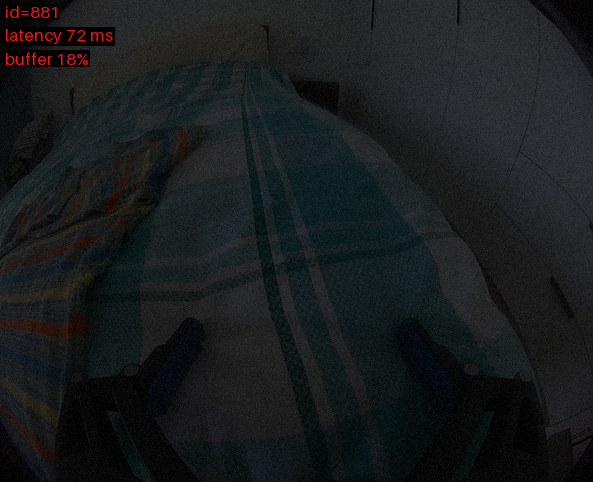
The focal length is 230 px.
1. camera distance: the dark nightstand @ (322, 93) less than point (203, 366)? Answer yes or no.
no
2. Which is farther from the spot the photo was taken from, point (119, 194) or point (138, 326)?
point (119, 194)
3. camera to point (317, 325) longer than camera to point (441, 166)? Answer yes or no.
no
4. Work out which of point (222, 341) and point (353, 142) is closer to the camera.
point (222, 341)
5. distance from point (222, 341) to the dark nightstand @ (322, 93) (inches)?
63.4 inches
